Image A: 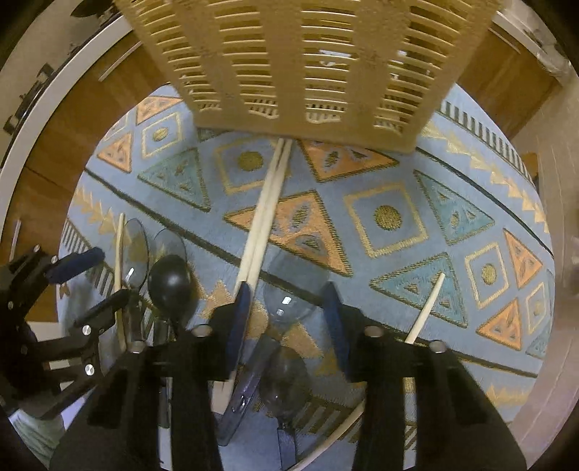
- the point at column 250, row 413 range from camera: 12 cm
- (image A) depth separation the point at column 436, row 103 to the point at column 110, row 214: 7 cm
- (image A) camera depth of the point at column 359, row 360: 7 cm
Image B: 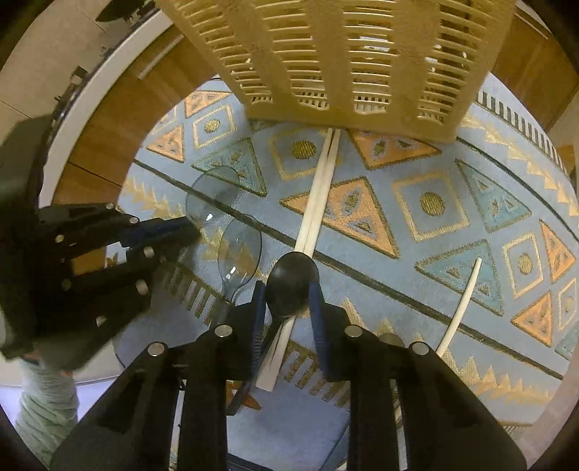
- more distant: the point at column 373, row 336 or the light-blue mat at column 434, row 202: the light-blue mat at column 434, row 202
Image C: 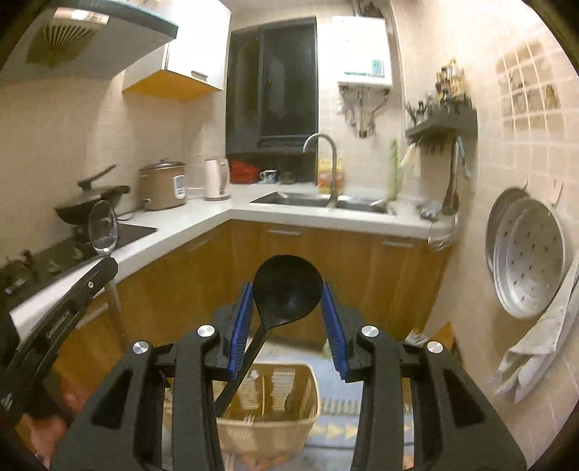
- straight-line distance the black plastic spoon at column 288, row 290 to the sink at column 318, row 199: 119 cm
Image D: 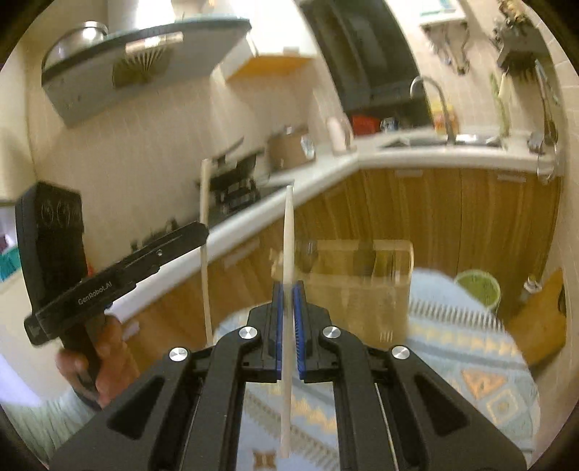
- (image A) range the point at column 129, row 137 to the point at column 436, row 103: 27 cm
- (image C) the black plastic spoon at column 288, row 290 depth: 12 cm
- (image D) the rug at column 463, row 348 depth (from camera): 22 cm
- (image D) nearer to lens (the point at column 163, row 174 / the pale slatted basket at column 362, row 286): the pale slatted basket at column 362, row 286
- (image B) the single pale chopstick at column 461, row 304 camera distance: 11 cm
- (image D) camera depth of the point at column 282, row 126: 142 cm
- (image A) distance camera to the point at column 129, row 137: 18 cm
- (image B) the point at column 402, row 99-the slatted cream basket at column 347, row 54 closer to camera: the slatted cream basket at column 347, row 54
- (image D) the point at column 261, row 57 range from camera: 90 cm
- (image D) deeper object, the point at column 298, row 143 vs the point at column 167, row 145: the point at column 298, row 143
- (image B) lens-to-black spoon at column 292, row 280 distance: 13 cm
